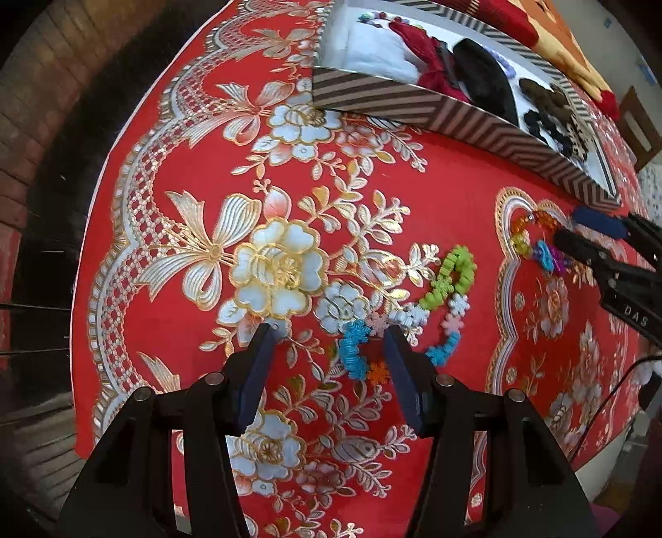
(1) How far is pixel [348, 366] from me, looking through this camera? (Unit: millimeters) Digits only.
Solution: 120
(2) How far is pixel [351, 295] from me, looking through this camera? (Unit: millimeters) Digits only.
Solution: 131
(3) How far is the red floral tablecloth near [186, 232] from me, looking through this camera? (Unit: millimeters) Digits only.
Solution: 134
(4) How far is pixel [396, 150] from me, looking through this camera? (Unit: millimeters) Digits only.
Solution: 146
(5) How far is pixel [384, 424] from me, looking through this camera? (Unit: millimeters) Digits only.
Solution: 121
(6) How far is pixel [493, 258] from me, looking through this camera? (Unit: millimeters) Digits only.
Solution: 138
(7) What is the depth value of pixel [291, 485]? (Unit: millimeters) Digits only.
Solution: 112
